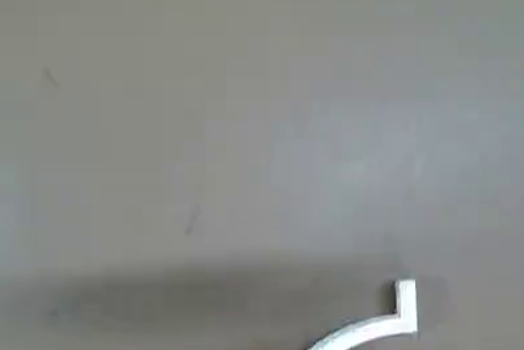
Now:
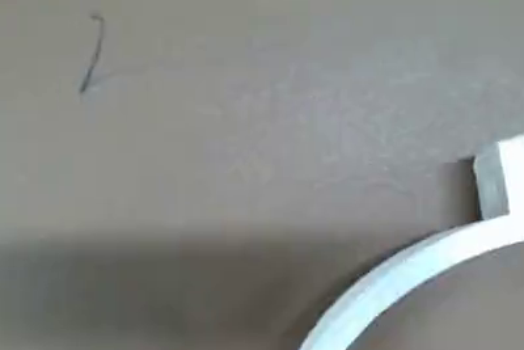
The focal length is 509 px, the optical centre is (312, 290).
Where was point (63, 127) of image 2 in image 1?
[159, 249]
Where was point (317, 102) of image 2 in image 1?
[300, 235]
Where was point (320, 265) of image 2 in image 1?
[302, 324]
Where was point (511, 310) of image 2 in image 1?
[413, 349]
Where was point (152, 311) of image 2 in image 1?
out of view
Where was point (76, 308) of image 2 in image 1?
[164, 349]
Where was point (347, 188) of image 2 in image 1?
[317, 281]
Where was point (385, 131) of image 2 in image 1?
[338, 250]
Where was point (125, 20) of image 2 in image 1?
[194, 192]
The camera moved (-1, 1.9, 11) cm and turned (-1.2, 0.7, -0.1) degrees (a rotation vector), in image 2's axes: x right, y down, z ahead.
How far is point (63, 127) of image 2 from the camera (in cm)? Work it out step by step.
In image 1: (159, 249)
Lens distortion: small
With the camera's turn undone = (159, 249) rotated by (1.2, -0.7, 0.1) degrees = (152, 238)
Parallax in y = 238 - 127 = 111 px
Pixels from centre = 238 - 290 = -52 px
Depth = (focal length * move down - pixels from centre * move ahead) / parallax = (509 * 1.9 - (-52) * 11) / 111 = (967.1 - (-572)) / 111 = 1539.1 / 111 = 13.9 cm
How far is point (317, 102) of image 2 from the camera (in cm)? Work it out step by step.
In image 1: (300, 235)
Lens distortion: small
With the camera's turn undone = (300, 235) rotated by (1.2, -0.7, 0.1) degrees = (294, 224)
Parallax in y = 224 - 102 = 122 px
Pixels from centre = 224 - 290 = -66 px
Depth = (focal length * move down - pixels from centre * move ahead) / parallax = (509 * 1.9 - (-66) * 11) / 122 = (967.1 - (-726)) / 122 = 1693.1 / 122 = 13.9 cm
